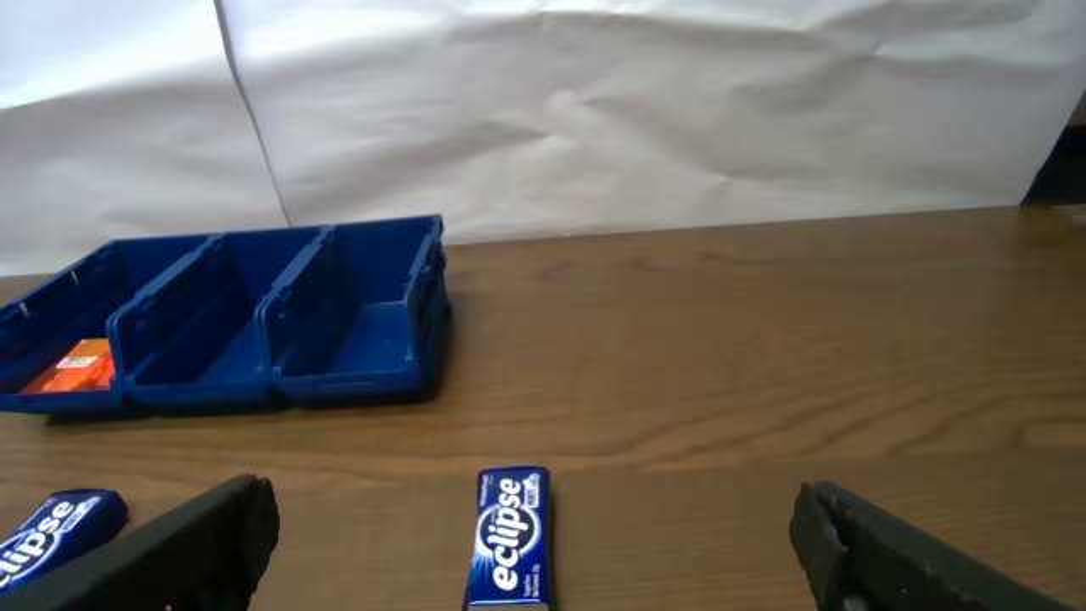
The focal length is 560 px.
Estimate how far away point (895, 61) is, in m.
0.524
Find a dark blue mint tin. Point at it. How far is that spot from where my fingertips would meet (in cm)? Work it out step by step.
Where the fingertips would meet: pixel (541, 481), depth ≈ 9.9 cm
Dark blue mint tin: pixel (511, 560), depth ≈ 25.3 cm
Forward = object depth - fingertip depth = 25.3 - 9.9 = 15.4 cm
Right of the fingertips ≈ -1.3 cm
Down from the fingertips ≈ 8.4 cm
Straight-line distance = sqrt(forward^2 + right^2 + down^2) = sqrt(15.4^2 + (-1.3)^2 + 8.4^2) = 17.6 cm
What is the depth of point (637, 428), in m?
0.351
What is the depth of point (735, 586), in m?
0.255
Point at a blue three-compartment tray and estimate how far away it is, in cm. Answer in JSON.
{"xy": [277, 316], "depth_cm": 36.2}
